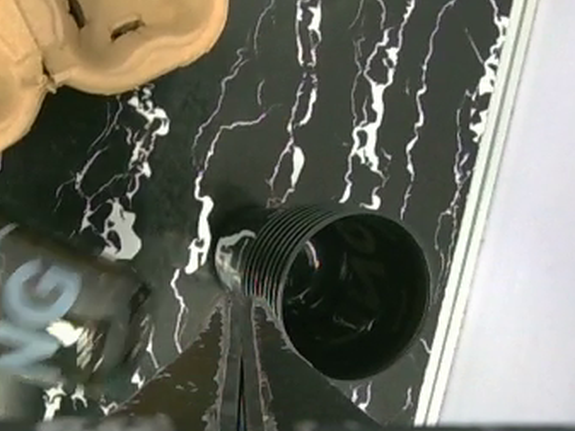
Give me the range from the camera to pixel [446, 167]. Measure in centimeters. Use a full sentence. Along the camera's viewing axis, pixel [446, 167] is 52.0 centimeters out.
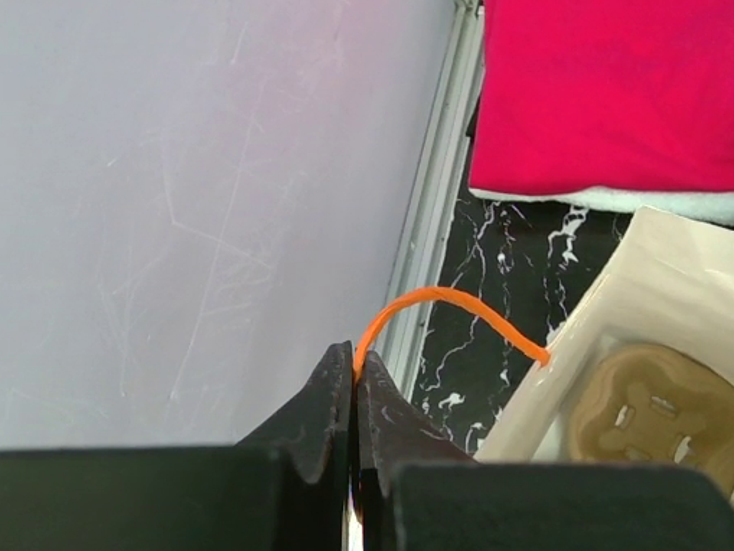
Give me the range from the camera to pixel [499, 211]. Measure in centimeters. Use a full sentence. Along the camera's viewing axis, pixel [499, 211] is 51.2 centimeters out.
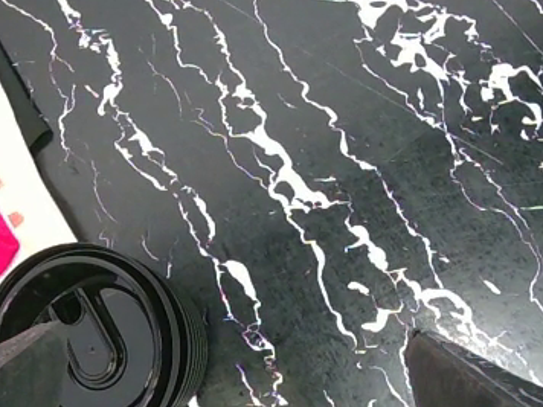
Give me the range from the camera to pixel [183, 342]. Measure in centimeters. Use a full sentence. Along the camera's viewing axis, pixel [183, 342] is 24.8 centimeters out.
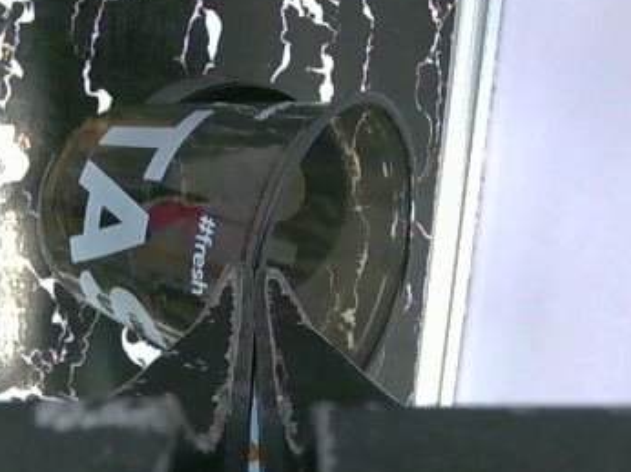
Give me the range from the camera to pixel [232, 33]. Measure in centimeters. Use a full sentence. Along the camera's viewing axis, pixel [232, 33] is 38.8 centimeters out.
